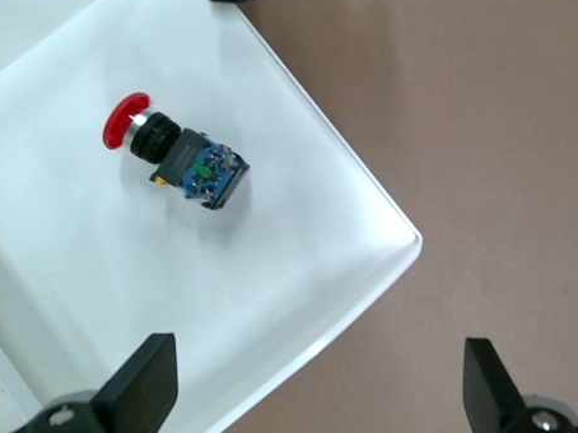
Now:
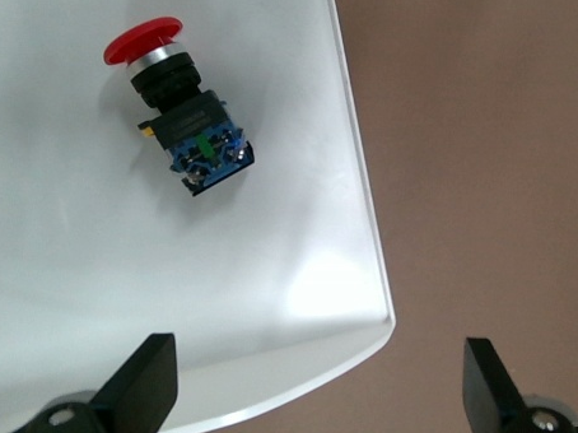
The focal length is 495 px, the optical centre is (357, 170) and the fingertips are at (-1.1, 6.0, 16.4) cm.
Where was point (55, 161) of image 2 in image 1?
[112, 238]
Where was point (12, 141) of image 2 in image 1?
[78, 240]
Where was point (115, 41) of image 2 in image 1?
[104, 129]
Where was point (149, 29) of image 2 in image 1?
[122, 108]
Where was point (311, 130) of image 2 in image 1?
[280, 122]
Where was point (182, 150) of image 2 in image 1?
[188, 180]
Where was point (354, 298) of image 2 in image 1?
[379, 231]
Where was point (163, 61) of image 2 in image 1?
[144, 125]
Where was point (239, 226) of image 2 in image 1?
[264, 220]
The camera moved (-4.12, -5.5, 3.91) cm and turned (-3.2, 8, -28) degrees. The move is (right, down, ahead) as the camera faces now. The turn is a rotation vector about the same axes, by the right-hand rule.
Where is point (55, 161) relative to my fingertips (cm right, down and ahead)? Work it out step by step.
Same point in image 1: (112, 238)
Lens distortion: small
Without the rotation = (112, 238) rotated by (3.2, -8, 28) degrees = (24, 65)
Shift in y = 65 − 161 = -96 px
Pixels from centre = 65 − 170 = -105 px
Depth = (focal length × move down − pixels from centre × move ahead) / shift = (495 × (-5.5) − (-105) × 3.91) / (-96) = (-2722.5 − (-410.55)) / (-96) = -2311.95 / (-96) = 24.1 cm
Right of the camera ≈ -14.9 cm
Down from the camera ≈ -0.4 cm
From the fingertips = (right, down, depth) − fingertips = (-14.9, -0.4, 24.1) − (-1.1, 6.0, 16.4) = (-13.8, -6.4, 7.7) cm
Between the fingers? no
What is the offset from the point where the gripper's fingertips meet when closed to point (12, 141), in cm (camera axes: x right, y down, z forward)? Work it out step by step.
Same point in image 1: (78, 240)
Lens distortion: small
Without the rotation = (78, 240) rotated by (3.2, -8, 28) degrees = (-13, 48)
Shift in y = 48 − 141 = -93 px
Pixels from centre = 48 − 170 = -122 px
Depth = (focal length × move down − pixels from centre × move ahead) / shift = (495 × (-5.5) − (-122) × 3.91) / (-93) = (-2722.5 − (-477.02)) / (-93) = -2245.48 / (-93) = 24.1 cm
Right of the camera ≈ -17.0 cm
Down from the camera ≈ -1.4 cm
From the fingertips = (right, down, depth) − fingertips = (-17.0, -1.4, 24.1) − (-1.1, 6.0, 16.4) = (-15.9, -7.4, 7.7) cm
Between the fingers? no
